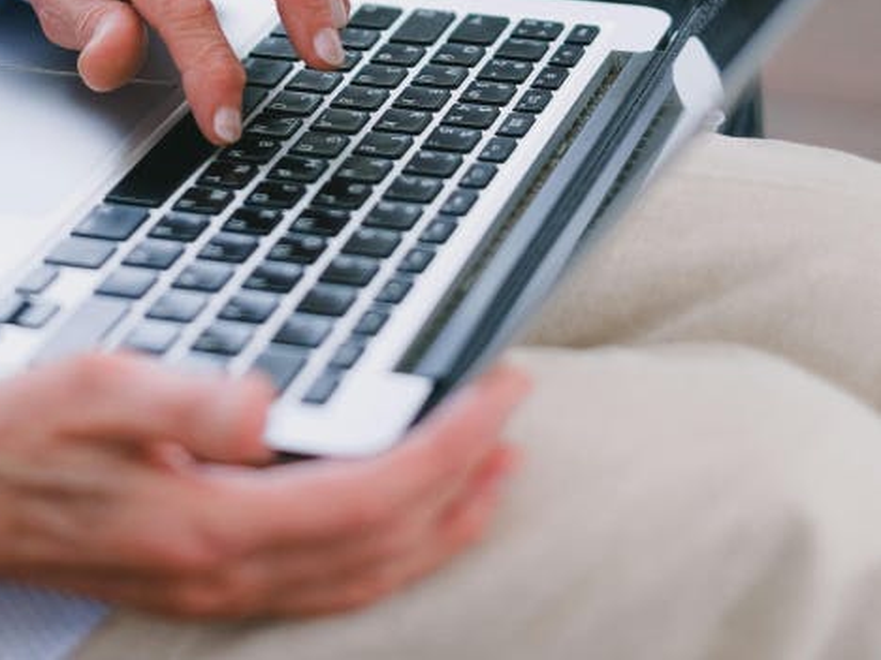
| the laptop trackpad camera depth | 0.90 meters |
| 3D distance between the laptop trackpad at x=4, y=141 and the laptop keyboard at x=305, y=198 | 0.12 meters |
